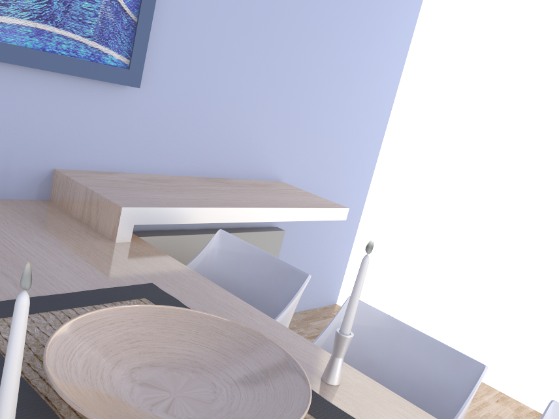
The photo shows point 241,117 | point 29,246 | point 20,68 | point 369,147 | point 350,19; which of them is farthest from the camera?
point 369,147

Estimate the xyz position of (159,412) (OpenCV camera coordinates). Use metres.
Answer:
(-0.21, 0.36, 1.02)

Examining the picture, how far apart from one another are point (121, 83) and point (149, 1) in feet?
1.04

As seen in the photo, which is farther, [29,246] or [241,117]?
[241,117]

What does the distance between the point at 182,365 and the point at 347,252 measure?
274cm

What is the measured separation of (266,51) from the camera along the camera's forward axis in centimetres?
274

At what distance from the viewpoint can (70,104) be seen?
6.92 ft

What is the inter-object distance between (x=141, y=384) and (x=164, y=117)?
5.04 feet

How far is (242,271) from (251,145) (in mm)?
985

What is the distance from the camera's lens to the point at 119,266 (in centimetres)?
169

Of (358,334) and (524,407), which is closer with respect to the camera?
(358,334)

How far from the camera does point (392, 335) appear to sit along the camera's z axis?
1.66 meters

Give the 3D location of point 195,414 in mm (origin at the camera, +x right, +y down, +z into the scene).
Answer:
(-152, 371, 1042)

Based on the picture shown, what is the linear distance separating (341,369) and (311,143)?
203cm

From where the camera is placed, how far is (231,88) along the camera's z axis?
2.65 m

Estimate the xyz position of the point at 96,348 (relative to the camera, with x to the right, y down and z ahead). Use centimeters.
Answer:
(-35, 27, 111)

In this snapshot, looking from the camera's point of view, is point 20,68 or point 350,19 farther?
point 350,19

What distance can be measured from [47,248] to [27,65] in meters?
0.63

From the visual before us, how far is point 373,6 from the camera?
322 centimetres

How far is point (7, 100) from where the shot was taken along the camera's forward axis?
195cm

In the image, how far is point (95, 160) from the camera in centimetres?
226

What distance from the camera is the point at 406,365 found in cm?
163

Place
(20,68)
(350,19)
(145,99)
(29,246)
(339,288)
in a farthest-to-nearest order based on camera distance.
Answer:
(339,288) > (350,19) > (145,99) > (20,68) > (29,246)
